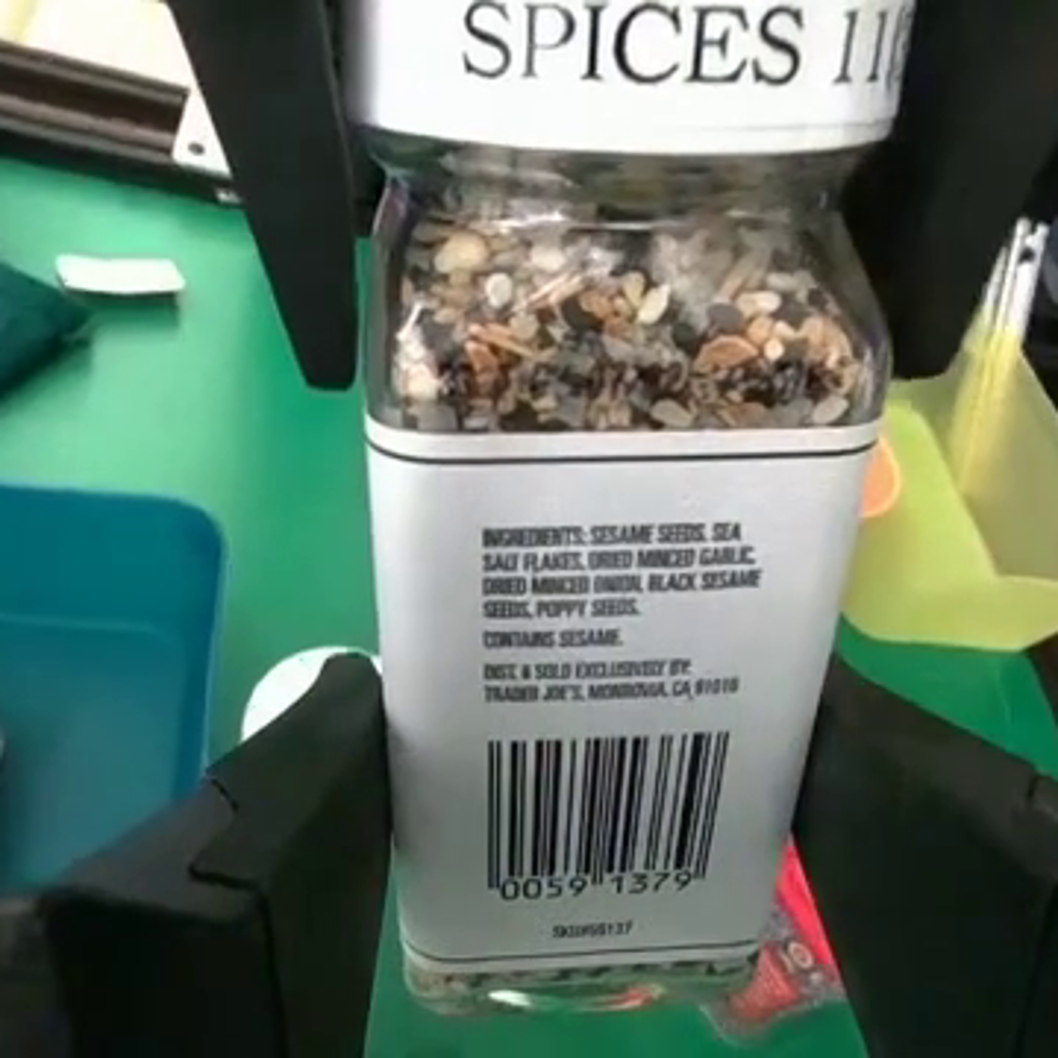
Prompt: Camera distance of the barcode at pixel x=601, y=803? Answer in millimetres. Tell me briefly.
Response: The barcode at pixel x=601, y=803 sits 89 millimetres from the camera.

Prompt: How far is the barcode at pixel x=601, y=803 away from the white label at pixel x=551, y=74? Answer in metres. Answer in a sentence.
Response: The actual distance between the barcode at pixel x=601, y=803 and the white label at pixel x=551, y=74 is close to 0.062 metres.

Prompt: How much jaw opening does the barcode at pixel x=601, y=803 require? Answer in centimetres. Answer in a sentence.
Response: To fit around the barcode at pixel x=601, y=803, the fingers should spread 2.1 centimetres.

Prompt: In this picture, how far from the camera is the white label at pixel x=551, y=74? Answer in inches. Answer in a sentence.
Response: The white label at pixel x=551, y=74 is at a depth of 2.4 inches.

